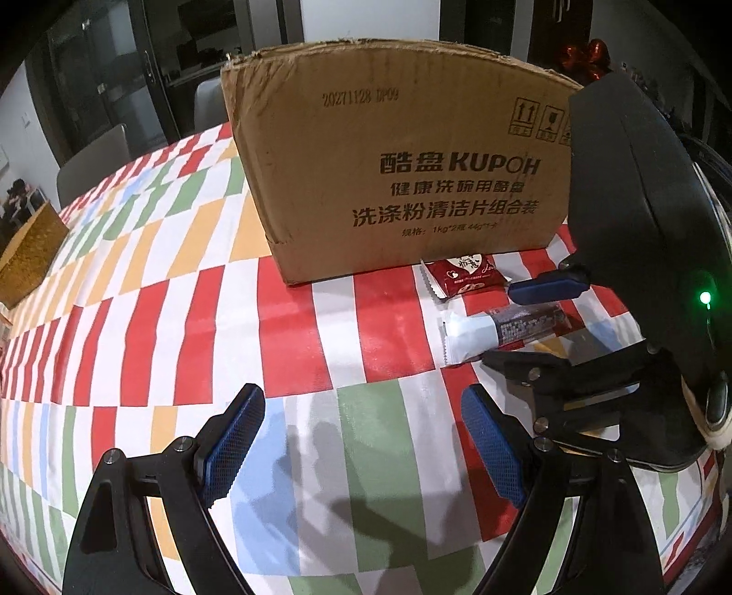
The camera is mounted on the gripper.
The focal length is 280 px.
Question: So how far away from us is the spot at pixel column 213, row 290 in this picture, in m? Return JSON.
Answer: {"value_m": 0.200}

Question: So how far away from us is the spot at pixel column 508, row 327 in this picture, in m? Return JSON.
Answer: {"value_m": 0.157}

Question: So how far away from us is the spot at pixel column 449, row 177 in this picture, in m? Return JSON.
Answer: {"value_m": 0.136}

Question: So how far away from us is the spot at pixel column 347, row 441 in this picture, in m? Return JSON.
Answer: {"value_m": 0.142}

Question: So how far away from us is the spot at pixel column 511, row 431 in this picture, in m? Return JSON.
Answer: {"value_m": 0.078}

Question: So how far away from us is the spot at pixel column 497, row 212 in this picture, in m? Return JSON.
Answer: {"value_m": 0.165}

